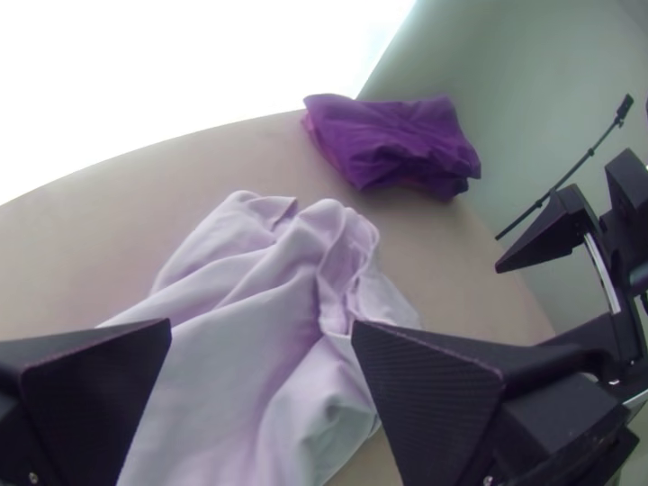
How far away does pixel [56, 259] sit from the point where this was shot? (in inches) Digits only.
7.1
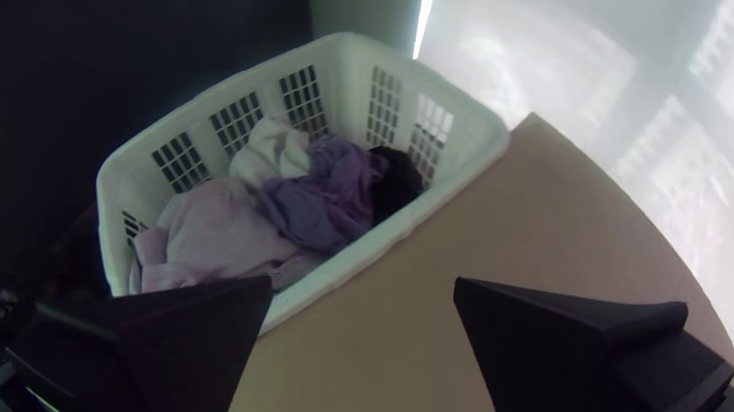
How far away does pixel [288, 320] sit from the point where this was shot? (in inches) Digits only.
11.0
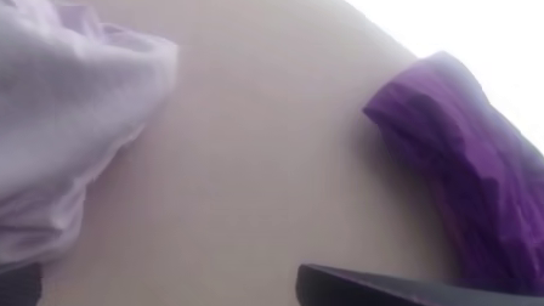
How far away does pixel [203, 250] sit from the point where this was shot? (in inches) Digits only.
11.0
